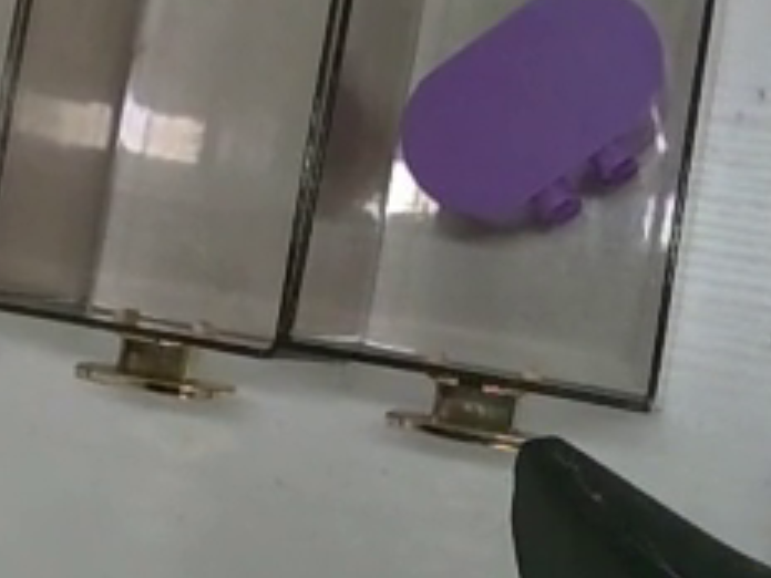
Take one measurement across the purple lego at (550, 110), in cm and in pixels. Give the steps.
Physical span ≈ 6.2 cm
Edge pixels: (429, 196), (660, 33)
Span in pixels = √((660 − 429)² + (196 − 33)²) = 283 px
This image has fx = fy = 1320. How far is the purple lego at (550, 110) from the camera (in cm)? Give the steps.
Distance from the camera = focal length × physical span ÷ span in pixels = 1320 × 6.2 ÷ 283 = 28.9 cm
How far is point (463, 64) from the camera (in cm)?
30.5
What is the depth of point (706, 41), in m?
0.317
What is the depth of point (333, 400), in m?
0.345
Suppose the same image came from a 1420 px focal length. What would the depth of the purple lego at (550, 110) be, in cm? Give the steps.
Distance from the camera = focal length × physical span ÷ span in pixels = 1420 × 6.2 ÷ 283 = 31.1 cm
